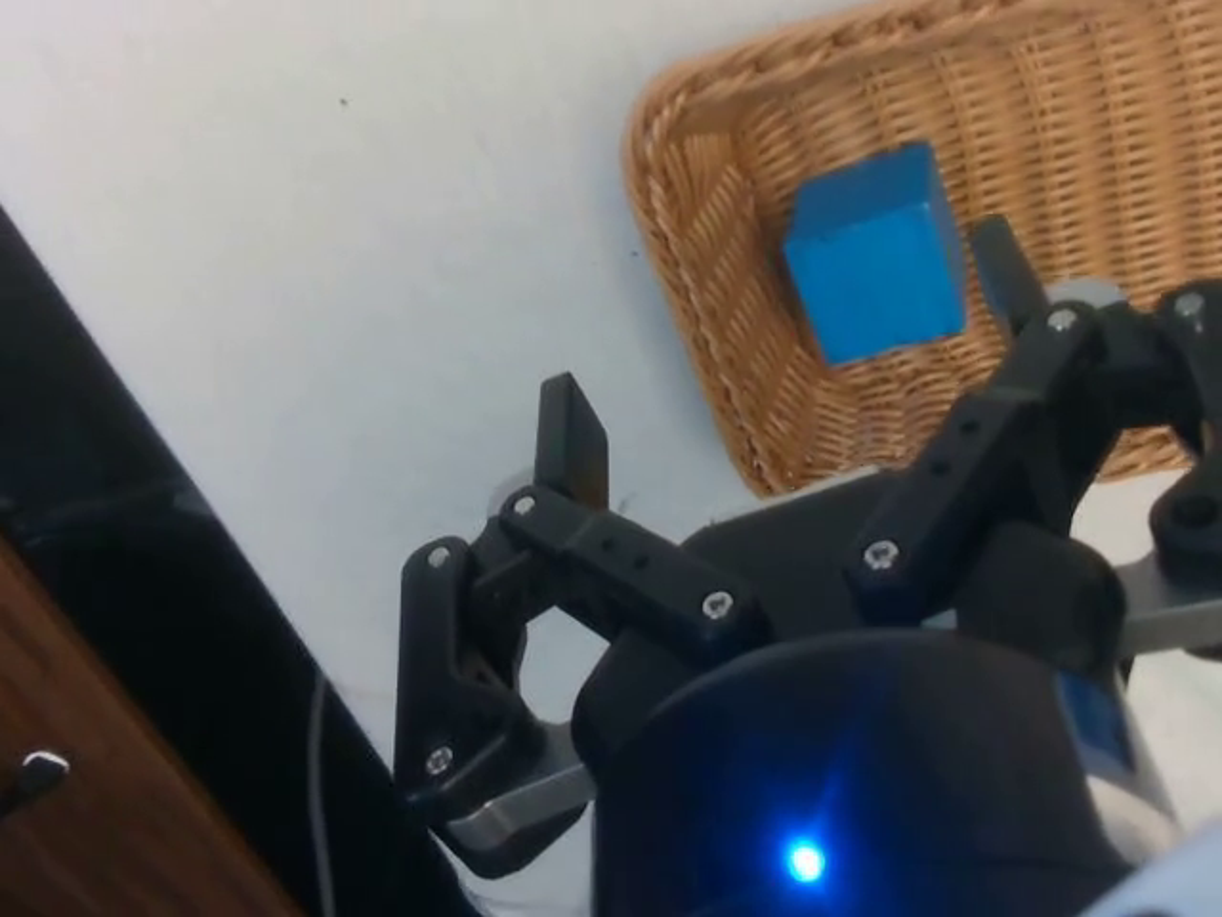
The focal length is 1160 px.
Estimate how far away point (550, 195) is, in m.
0.467
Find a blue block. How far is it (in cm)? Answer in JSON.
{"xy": [871, 243], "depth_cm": 38.4}
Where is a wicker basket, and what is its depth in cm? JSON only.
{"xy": [1072, 113], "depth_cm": 40.0}
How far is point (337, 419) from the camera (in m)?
0.565
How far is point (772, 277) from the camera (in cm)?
45.6
